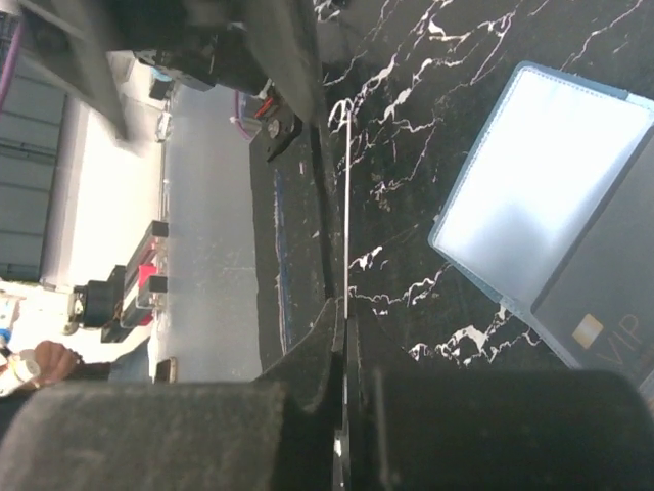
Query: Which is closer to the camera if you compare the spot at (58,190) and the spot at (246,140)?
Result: The spot at (246,140)
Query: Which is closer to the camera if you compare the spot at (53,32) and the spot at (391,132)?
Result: The spot at (53,32)
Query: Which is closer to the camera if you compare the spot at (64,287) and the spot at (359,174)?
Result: The spot at (359,174)
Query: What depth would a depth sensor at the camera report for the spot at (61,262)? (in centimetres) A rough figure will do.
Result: 210 cm
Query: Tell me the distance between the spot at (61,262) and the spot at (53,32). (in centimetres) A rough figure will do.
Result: 224 cm
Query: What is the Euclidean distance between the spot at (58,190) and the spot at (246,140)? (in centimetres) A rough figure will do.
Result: 205 cm
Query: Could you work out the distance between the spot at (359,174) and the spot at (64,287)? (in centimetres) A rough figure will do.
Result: 96 cm
